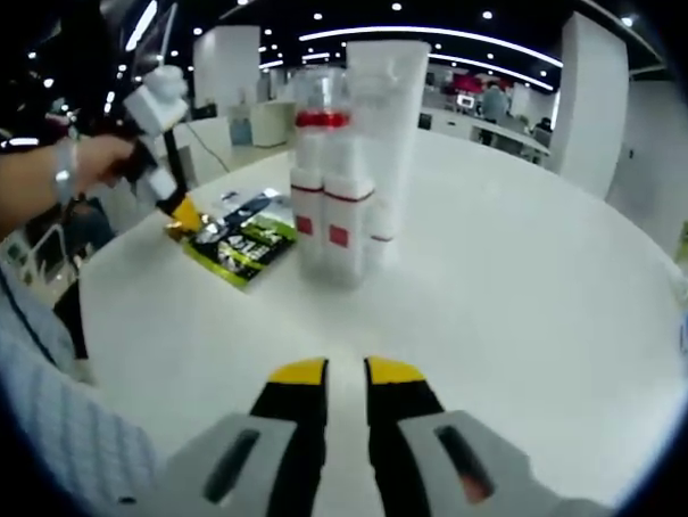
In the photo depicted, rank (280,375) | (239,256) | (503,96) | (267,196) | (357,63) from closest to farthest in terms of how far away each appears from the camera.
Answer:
(280,375)
(357,63)
(239,256)
(267,196)
(503,96)

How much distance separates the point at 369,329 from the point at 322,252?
7.0 centimetres

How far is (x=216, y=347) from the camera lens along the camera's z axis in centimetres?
15.5

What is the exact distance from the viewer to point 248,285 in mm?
204

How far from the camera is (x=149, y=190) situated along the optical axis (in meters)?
0.179

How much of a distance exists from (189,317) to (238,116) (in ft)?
13.092

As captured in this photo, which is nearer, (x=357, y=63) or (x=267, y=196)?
(x=357, y=63)

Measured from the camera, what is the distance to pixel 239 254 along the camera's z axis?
23.2 centimetres

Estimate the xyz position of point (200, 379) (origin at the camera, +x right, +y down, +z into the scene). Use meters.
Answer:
(-0.103, 0.088, 0.132)

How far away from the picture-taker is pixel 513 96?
2.979 metres

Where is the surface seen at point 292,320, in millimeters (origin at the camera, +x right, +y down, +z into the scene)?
(-40, 49, 179)

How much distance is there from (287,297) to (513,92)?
5.487 m

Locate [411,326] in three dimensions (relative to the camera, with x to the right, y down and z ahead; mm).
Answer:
(52, 53, 177)

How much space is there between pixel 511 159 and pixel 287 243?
88.2cm

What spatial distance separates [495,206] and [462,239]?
6.14 inches

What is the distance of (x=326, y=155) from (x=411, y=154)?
0.061 meters

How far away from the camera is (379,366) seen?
0.097 m

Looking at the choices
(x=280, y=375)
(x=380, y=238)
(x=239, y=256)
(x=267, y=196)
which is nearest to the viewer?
(x=280, y=375)

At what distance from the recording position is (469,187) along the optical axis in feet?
1.320

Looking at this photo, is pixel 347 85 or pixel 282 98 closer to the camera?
pixel 347 85

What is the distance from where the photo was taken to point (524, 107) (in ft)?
9.578

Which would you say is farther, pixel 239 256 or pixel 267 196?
pixel 267 196

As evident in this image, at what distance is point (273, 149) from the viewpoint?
9.850 ft
